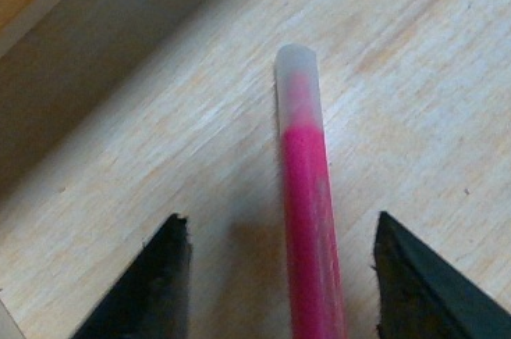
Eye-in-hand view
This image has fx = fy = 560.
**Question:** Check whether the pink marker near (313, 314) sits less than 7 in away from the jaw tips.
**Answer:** yes

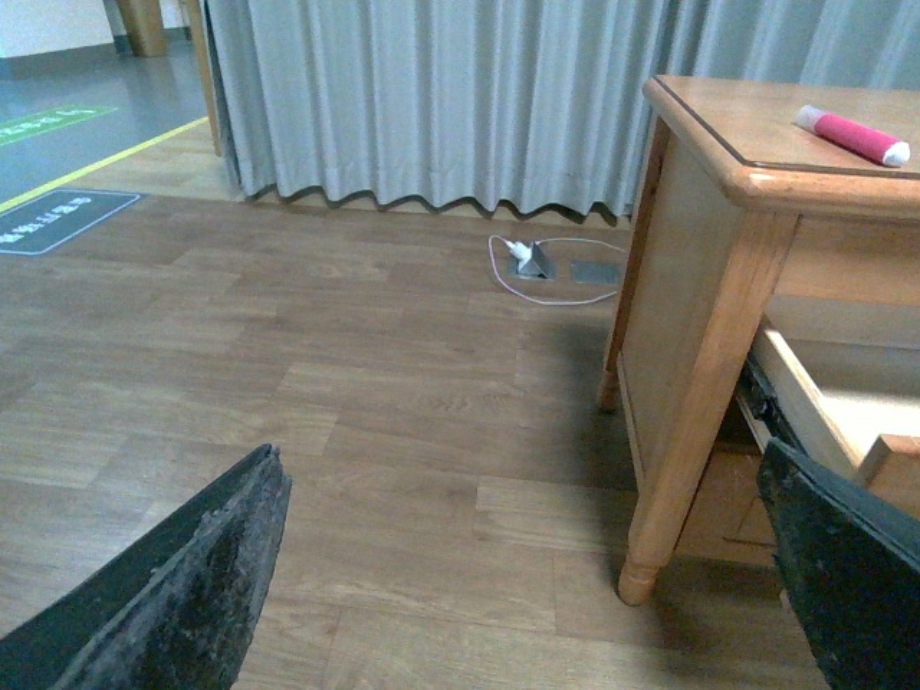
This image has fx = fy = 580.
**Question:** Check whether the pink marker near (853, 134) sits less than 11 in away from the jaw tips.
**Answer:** no

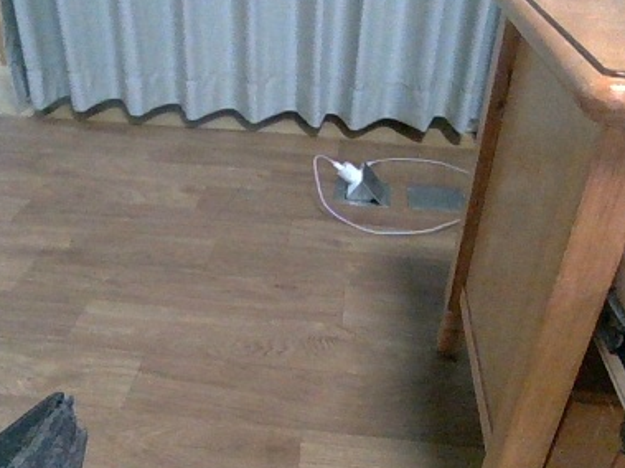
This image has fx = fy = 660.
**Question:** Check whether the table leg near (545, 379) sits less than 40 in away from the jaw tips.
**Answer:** yes

